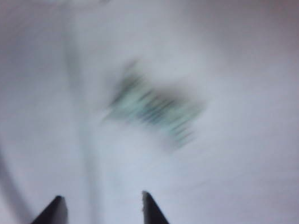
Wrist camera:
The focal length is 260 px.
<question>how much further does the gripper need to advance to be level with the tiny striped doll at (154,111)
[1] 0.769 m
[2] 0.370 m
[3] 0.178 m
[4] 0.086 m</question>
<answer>4</answer>
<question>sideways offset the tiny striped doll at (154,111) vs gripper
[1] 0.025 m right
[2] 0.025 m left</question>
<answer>1</answer>
